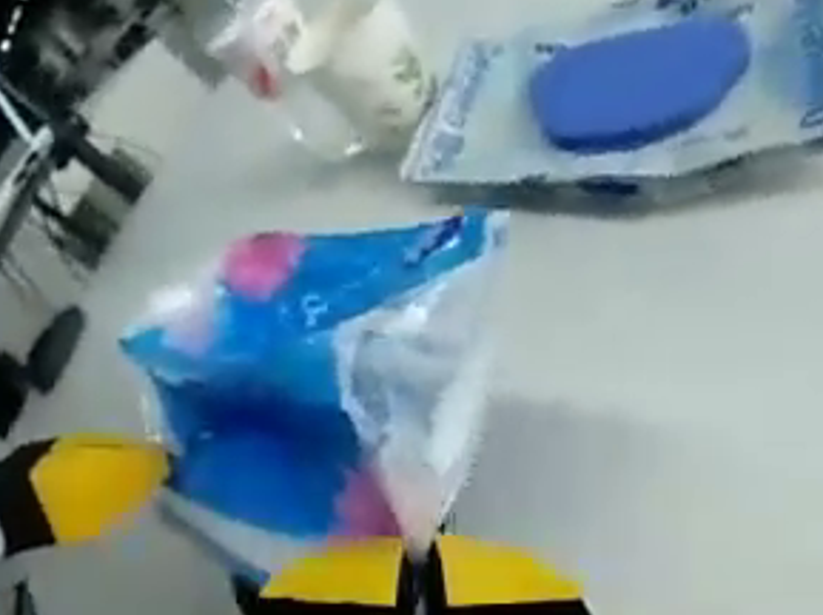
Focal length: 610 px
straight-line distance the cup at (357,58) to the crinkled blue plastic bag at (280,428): 20.3 cm
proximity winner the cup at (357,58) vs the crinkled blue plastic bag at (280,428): The crinkled blue plastic bag
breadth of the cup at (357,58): 5.8 cm
